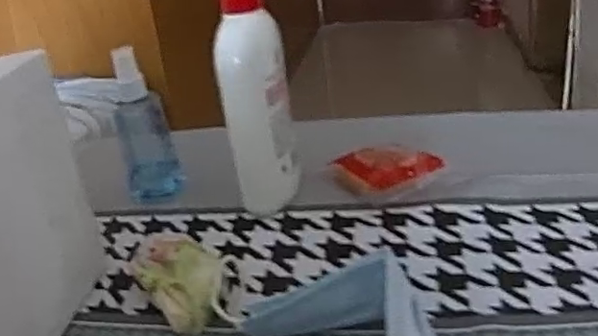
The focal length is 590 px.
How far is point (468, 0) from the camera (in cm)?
364.5
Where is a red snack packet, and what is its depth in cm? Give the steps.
Location: (389, 168)
Endpoints: (334, 173), (442, 169)
Size in the image = √((442 − 334)² + (173 − 169)²) = 108 px
True size ≈ 8.2 cm
Distance = focal length × true size / size in the image = 590 × 8.2 / 108 = 44.8 cm
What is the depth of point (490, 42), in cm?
322.5
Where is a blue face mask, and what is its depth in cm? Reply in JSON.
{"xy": [394, 327], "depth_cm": 26.9}
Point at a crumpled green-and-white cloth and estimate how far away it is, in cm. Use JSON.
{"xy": [181, 277], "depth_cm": 33.3}
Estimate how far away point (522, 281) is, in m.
0.34
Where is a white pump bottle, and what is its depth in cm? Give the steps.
Location: (254, 116)
Endpoints: (216, 80), (286, 70)
Size in the image = √((286 − 216)² + (80 − 70)²) = 71 px
True size ≈ 4.9 cm
Distance = focal length × true size / size in the image = 590 × 4.9 / 71 = 40.7 cm
